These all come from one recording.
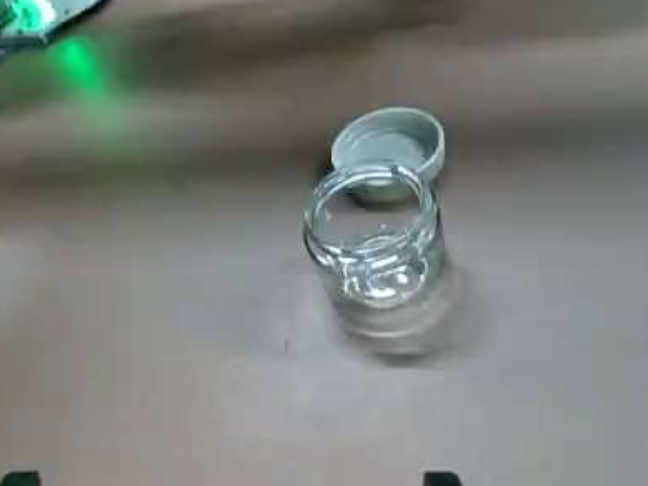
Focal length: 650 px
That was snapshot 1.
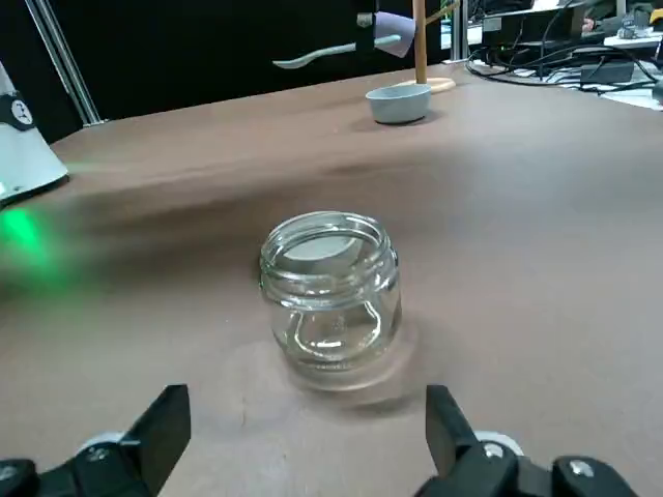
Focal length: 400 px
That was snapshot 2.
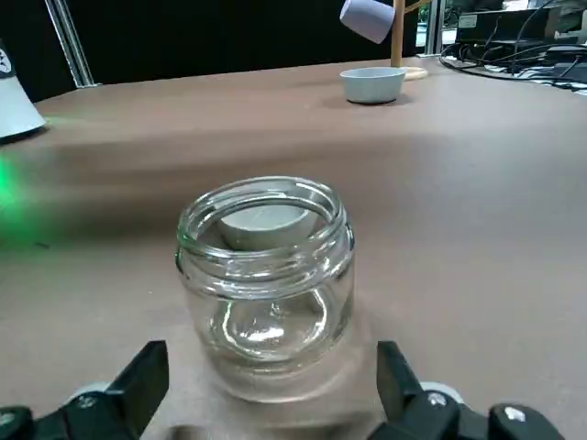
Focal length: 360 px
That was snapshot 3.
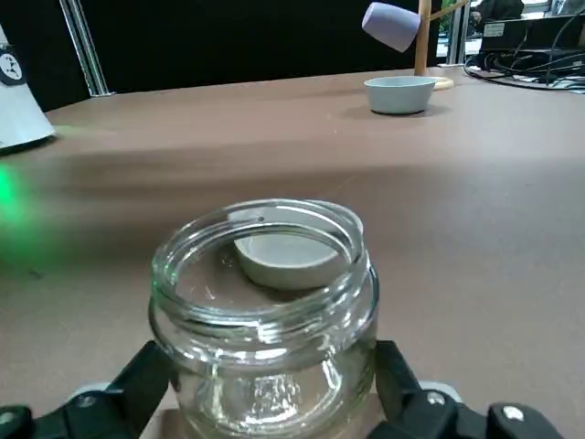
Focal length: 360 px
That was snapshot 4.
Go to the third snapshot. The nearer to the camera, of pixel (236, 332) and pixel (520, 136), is pixel (236, 332).
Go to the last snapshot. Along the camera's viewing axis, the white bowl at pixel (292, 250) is 8 inches out.
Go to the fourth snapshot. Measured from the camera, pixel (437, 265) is 9 inches away.
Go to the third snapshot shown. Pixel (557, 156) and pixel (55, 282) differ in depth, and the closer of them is pixel (55, 282).
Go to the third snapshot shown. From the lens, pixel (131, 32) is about 44 inches away.
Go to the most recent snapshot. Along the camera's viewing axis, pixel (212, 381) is 5 inches out.
